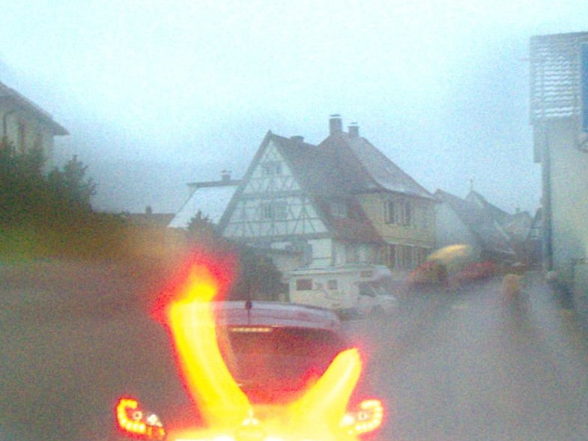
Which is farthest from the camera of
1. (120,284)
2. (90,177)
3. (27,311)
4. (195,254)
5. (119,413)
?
(195,254)

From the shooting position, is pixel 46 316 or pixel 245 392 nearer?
pixel 245 392

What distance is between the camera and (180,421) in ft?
20.3

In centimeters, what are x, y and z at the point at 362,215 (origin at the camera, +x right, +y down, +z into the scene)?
(451, -31, 7940)

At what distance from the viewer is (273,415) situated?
621 cm

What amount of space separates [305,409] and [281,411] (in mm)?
130

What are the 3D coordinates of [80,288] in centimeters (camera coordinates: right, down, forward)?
(-481, 145, 2712)

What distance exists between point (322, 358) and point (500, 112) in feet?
11.4

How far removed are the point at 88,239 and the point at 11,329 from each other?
3025mm

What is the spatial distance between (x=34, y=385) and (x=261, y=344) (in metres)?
15.6

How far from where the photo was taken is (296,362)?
6.31 m

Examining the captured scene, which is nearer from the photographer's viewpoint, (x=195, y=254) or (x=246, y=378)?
(x=246, y=378)

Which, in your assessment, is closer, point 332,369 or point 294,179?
point 332,369

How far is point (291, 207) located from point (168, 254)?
40503 millimetres

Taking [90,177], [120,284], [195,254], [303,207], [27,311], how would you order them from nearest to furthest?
1. [27,311]
2. [90,177]
3. [120,284]
4. [195,254]
5. [303,207]

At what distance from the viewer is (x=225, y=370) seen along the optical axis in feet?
20.5

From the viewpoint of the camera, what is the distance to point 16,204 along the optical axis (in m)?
26.1

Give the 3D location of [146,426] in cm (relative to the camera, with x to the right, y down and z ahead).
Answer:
(-77, 103, 629)

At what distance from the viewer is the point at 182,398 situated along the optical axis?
621cm

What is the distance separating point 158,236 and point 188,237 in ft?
8.60

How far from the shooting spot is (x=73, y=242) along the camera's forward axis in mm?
26740

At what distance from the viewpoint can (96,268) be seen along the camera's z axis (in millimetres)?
27748

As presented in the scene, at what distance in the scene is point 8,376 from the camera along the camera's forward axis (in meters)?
20.6
